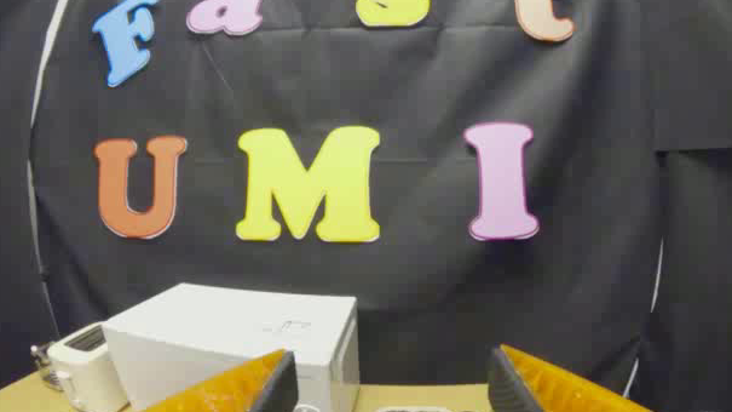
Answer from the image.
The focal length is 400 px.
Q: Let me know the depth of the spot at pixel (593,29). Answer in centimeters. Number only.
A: 79.3
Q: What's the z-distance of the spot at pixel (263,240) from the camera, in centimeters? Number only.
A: 94.3
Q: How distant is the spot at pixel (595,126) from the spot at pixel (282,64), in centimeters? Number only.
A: 82.3
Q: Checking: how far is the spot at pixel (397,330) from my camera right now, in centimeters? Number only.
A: 91.1
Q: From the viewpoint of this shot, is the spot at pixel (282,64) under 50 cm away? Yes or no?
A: No.
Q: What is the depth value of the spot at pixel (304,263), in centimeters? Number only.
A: 93.4
